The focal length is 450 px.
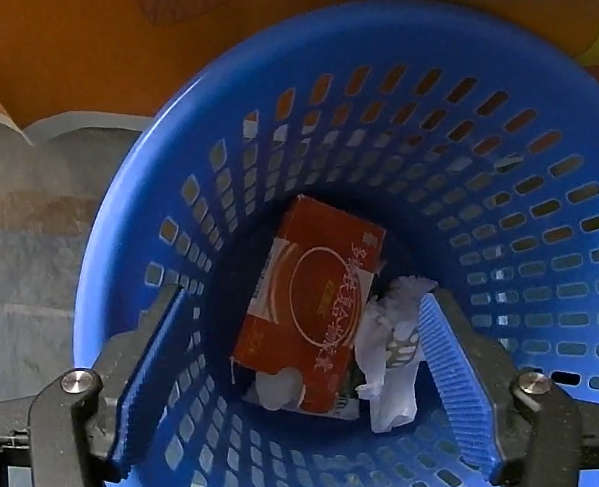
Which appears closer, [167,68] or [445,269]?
[167,68]

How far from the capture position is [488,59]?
0.533ft

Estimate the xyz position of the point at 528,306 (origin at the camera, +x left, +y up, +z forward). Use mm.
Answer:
(-149, -45, 263)

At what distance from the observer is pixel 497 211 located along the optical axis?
26.7 cm

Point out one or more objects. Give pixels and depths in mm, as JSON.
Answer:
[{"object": "blue slotted basket", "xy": [576, 129], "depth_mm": 174}, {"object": "orange patterned sheet", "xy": [48, 29], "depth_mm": 143}, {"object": "red carton", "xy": [316, 295], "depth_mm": 323}]

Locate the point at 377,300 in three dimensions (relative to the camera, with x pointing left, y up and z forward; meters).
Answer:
(-0.060, -0.045, 0.341)

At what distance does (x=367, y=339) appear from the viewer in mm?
316

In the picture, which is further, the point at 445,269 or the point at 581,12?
the point at 445,269

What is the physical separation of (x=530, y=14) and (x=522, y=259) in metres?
0.169

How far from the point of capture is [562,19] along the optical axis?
139 mm

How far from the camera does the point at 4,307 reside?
0.344 meters

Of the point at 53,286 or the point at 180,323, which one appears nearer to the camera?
the point at 180,323

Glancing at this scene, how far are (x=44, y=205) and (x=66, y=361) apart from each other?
14.1 cm

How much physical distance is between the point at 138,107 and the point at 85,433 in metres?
0.199

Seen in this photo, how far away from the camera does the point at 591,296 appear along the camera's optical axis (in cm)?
20.9

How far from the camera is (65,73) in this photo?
0.181 metres

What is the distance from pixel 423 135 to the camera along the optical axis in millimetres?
243

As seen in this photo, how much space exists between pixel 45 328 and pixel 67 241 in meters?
0.083
